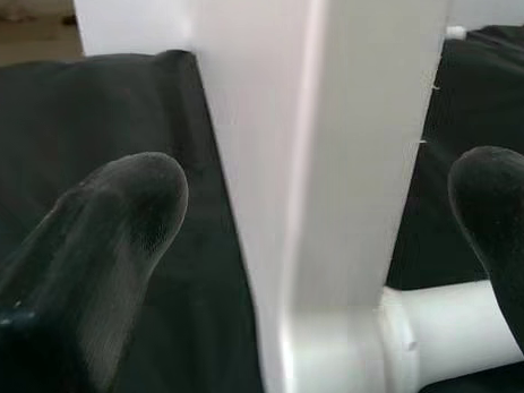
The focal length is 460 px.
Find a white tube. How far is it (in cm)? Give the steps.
Location: (445, 332)
Edge pixels: (421, 290), (453, 376)
Span in the image = sqrt((453 - 421)^2 + (376 - 290)^2) = 92 px
Real span: about 3.6 cm
Distance from the camera = focal length * real span / span in the image = 460 * 3.6 / 92 = 18.0 cm
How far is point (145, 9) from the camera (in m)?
0.570
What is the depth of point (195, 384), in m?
0.189
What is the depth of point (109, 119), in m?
0.406
